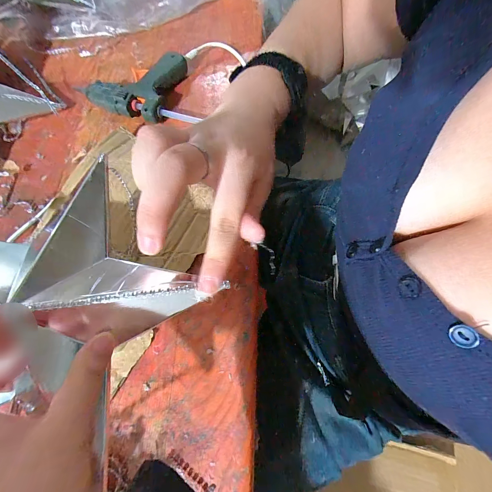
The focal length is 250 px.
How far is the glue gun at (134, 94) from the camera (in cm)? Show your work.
Endpoints: (81, 90), (200, 120)
Actual size ≈ 16.6 cm
Size in pixels = √((200 - 81)² + (120 - 90)²) = 123 px
Depth = focal length · actual size / size in pixels = 250 · 16.6 / 123 = 33.7 cm
